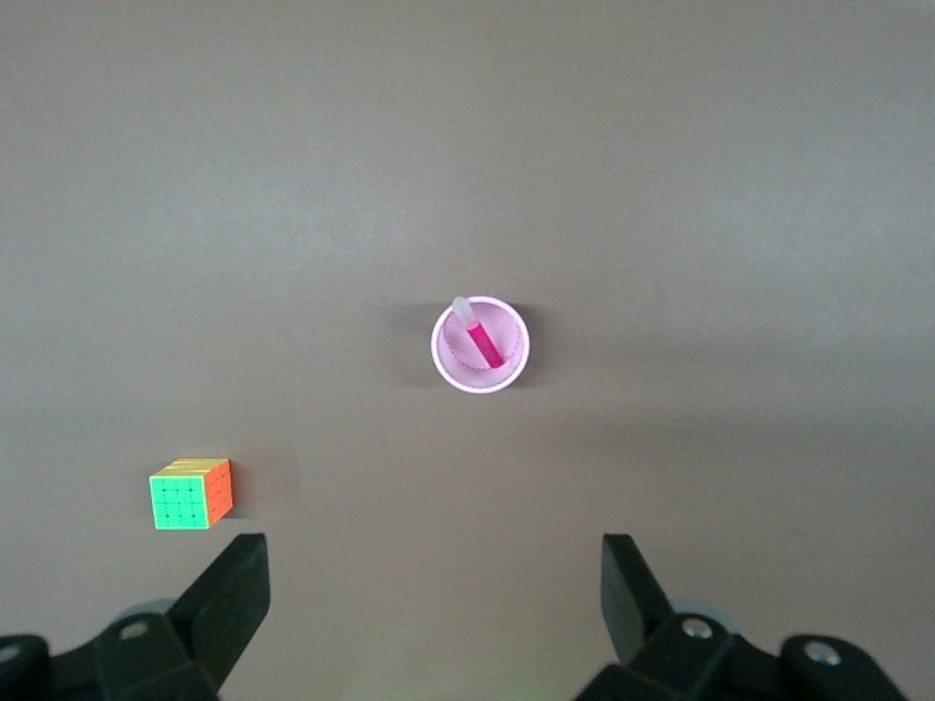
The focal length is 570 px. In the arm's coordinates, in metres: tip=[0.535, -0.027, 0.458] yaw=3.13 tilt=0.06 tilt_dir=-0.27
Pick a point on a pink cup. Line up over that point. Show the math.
Pink cup: at (475, 371)
Going straight down, the gripper lands at: (485, 395)
Error right in the picture ≈ -0.013 m
Error up in the picture ≈ 0.014 m
Picture right, in the arm's axes = (cos(yaw), sin(yaw)) = (cos(3.13), sin(3.13)) = (-1.000, 0.012)
Picture up, in the arm's axes = (-sin(yaw), cos(yaw)) = (-0.012, -1.000)
Move = error right · picture right + error up · picture up = -0.013 · (-1.000, 0.012) + 0.014 · (-0.012, -1.000) = (0.013, -0.014) m
Goal = tip + move = (0.535, -0.027) + (0.013, -0.014) = (0.548, -0.041) m
Length of the move = √(0.013² + (-0.014)²) = 0.019 m
Lined up already (within 0.02 m)? 0.019 < 0.02, so yes
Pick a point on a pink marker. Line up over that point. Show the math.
Pink marker: at (462, 310)
Going straight down, the gripper lands at: (485, 395)
Error right in the picture ≈ -0.019 m
Error up in the picture ≈ 0.079 m
Picture right, in the arm's axes = (cos(yaw), sin(yaw)) = (cos(3.13), sin(3.13)) = (-1.000, 0.012)
Picture up, in the arm's axes = (-sin(yaw), cos(yaw)) = (-0.012, -1.000)
Move = error right · picture right + error up · picture up = -0.019 · (-1.000, 0.012) + 0.079 · (-0.012, -1.000) = (0.018, -0.079) m
Goal = tip + move = (0.535, -0.027) + (0.018, -0.079) = (0.553, -0.106) m
Length of the move = √(0.018² + (-0.079)²) = 0.081 m
Lined up already (within 0.02 m)? 0.081 ≥ 0.02, so no
